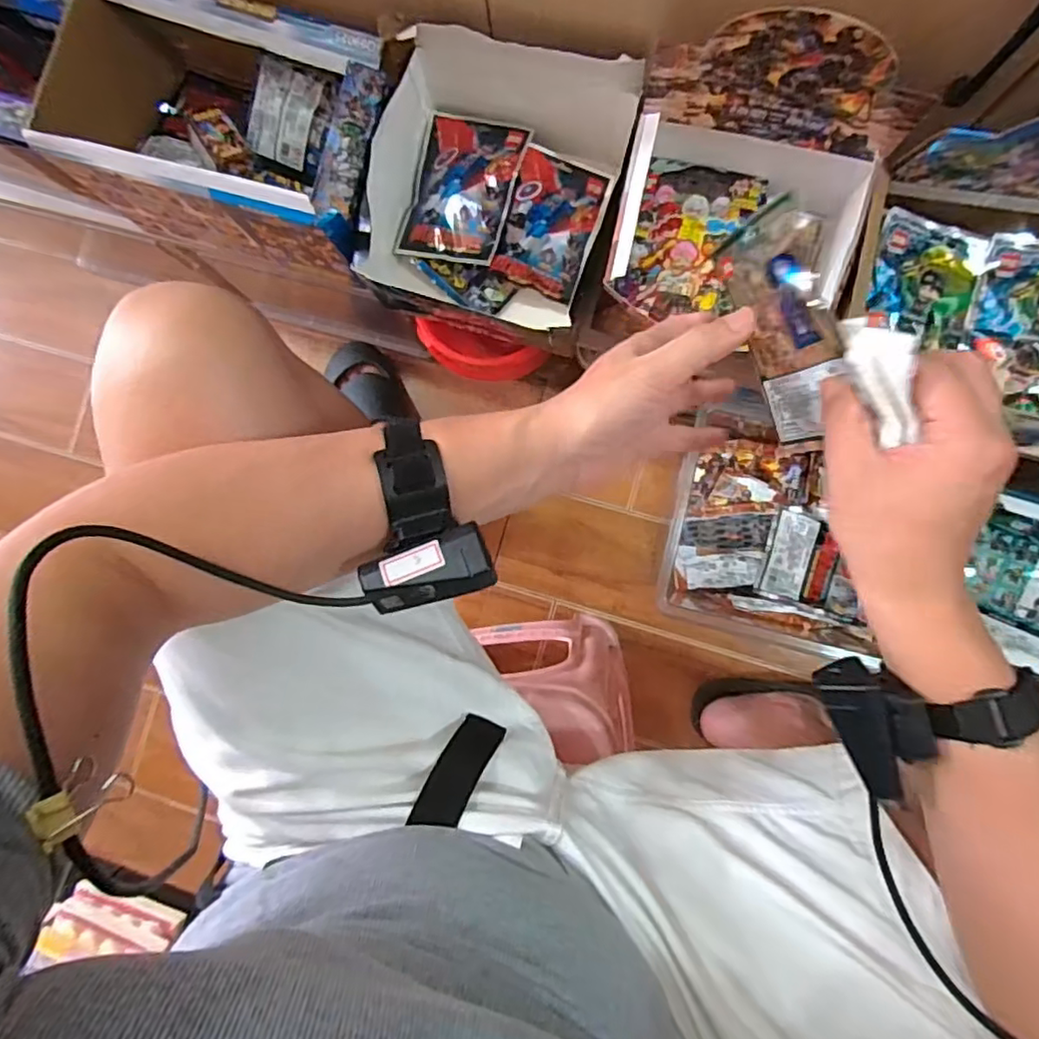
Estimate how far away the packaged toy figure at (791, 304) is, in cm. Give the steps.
Edge pixels: (767, 204), (810, 445)
True size ≈ 15.8 cm
Size in pixels = sqrt((810 - 767)^2 + (445 - 204)^2) = 245 px
Focal length ≈ 620 px
Distance = focal length * true size / size in pixels = 620 * 15.8 / 245 = 40.0 cm
